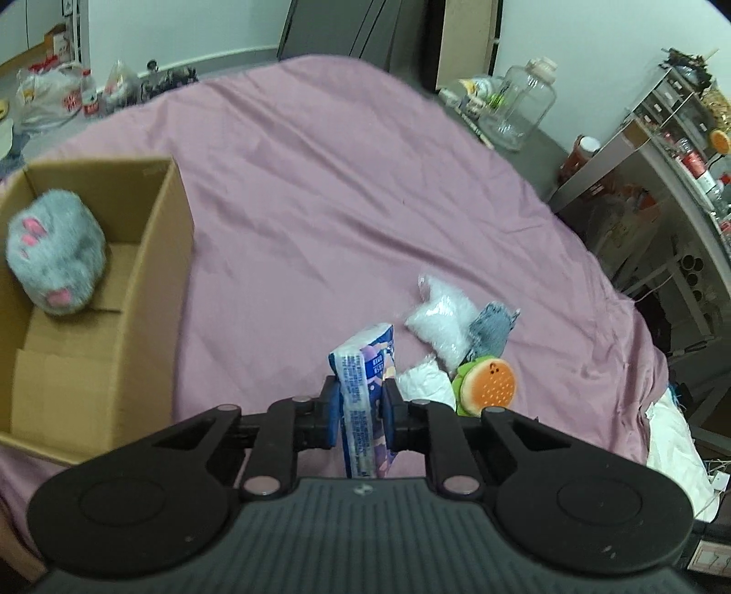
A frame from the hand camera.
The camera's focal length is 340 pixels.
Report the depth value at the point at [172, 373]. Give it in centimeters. Around 19.7 cm
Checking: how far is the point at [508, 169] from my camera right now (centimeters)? Around 47.9 cm
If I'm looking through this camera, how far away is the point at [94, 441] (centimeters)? Around 16.7 cm
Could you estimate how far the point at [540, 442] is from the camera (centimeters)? Around 7.7 cm
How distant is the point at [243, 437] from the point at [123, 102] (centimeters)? Around 129.4 cm
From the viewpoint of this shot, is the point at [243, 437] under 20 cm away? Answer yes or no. Yes
